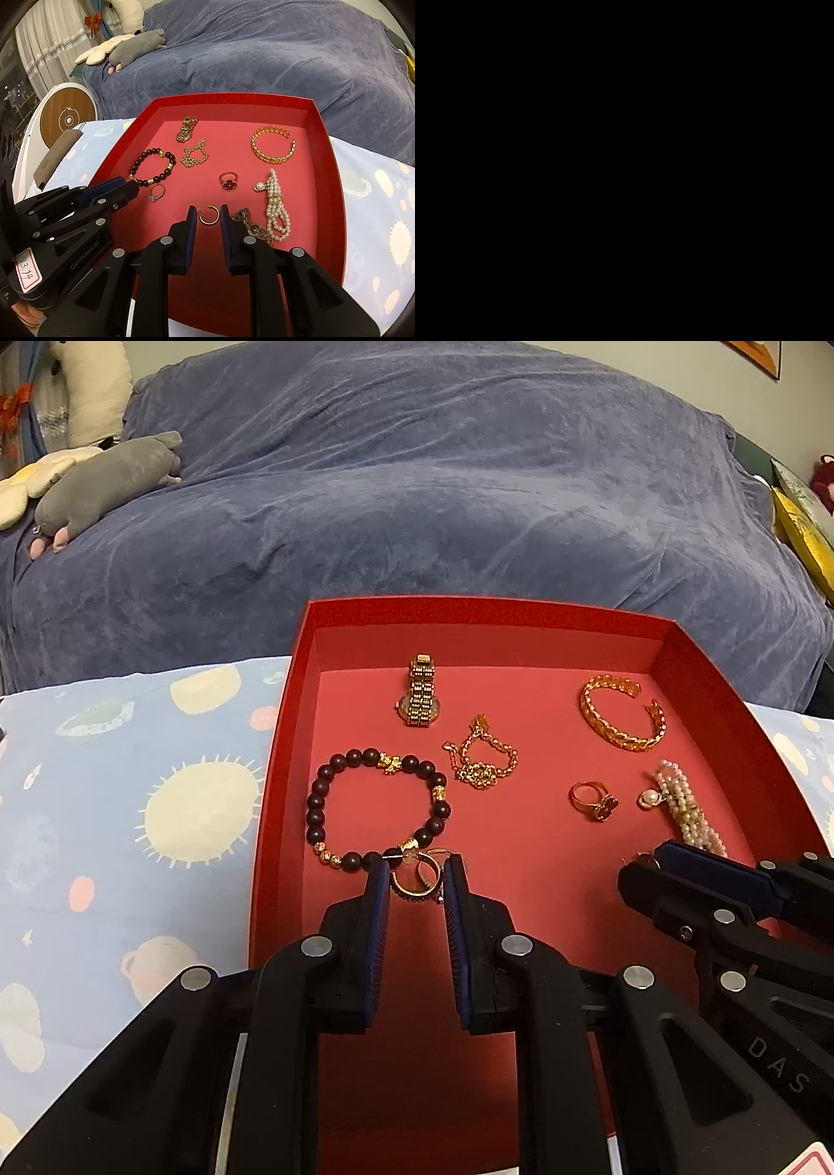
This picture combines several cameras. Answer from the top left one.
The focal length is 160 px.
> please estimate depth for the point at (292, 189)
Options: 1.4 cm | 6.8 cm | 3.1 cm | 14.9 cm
14.9 cm
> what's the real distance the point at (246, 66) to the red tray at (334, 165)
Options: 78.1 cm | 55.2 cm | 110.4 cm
55.2 cm
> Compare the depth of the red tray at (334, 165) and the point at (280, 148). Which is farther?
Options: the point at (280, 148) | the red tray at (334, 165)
the point at (280, 148)
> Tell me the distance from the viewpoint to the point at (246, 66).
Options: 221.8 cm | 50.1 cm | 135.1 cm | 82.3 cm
50.1 cm
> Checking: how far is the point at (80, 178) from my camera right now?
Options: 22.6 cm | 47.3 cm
22.6 cm
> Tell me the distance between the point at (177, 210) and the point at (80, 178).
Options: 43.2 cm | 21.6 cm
21.6 cm
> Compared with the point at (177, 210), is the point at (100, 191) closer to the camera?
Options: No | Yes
Yes
